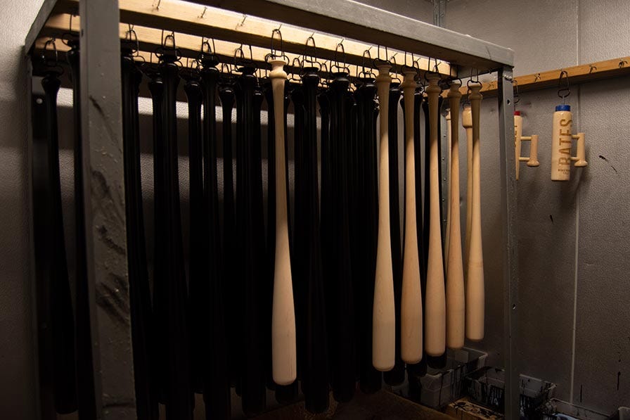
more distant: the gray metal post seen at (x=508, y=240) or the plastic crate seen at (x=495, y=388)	the plastic crate
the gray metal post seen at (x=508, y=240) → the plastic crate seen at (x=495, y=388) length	2.6 feet
